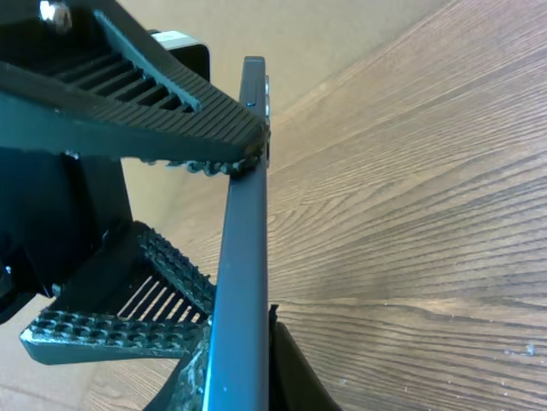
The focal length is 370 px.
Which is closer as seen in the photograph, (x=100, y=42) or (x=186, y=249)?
(x=100, y=42)

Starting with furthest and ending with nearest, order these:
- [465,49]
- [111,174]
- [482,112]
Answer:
[465,49] → [482,112] → [111,174]

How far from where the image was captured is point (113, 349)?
0.123 metres

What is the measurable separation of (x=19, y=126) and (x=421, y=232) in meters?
0.299

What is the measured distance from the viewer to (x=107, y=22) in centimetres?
9.1

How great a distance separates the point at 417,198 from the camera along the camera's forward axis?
0.333 meters

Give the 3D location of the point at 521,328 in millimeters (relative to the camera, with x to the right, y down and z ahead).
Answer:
(144, 71, 223)

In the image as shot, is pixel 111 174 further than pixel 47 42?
Yes

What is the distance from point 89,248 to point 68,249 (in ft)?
0.040

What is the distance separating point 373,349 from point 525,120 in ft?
0.688

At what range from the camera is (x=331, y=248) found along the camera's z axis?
1.270 ft

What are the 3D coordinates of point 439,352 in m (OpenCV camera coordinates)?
(0.109, 0.097, 0.251)

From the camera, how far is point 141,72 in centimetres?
9.0

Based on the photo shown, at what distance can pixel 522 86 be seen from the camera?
30.8 centimetres

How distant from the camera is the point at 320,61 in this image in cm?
58.1

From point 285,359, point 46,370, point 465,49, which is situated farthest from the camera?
point 46,370

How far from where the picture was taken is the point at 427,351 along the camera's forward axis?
0.843 ft

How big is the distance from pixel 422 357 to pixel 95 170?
0.781 ft

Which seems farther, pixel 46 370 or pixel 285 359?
pixel 46 370

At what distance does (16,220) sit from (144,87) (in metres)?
0.068

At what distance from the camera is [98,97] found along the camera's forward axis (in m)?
0.071

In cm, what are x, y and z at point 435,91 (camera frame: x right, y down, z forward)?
(16.5, -11.6, 38.6)
